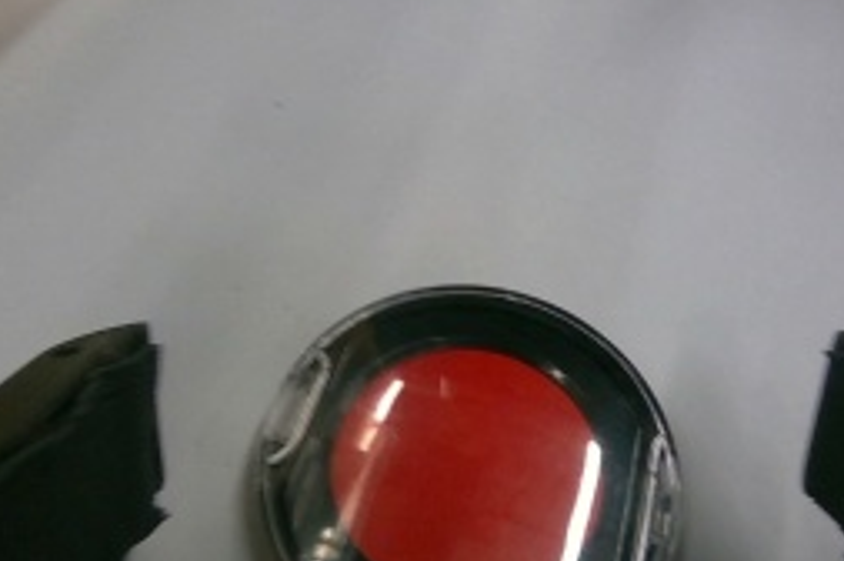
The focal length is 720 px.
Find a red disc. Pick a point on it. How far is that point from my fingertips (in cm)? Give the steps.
Where the fingertips would meet: pixel (482, 376), depth: about 11.2 cm
Red disc: pixel (462, 469), depth: about 10.4 cm
Ahead = object depth - fingertip depth = 10.4 - 11.2 = -0.8 cm
Right of the fingertips: about -0.4 cm
Down from the fingertips: about 1.3 cm
Straight-line distance = sqrt(ahead^2 + right^2 + down^2) = sqrt((-0.8)^2 + (-0.4)^2 + 1.3^2) = 1.6 cm
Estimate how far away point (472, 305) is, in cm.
11.9
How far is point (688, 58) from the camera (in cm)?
17.1
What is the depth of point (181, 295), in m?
0.130
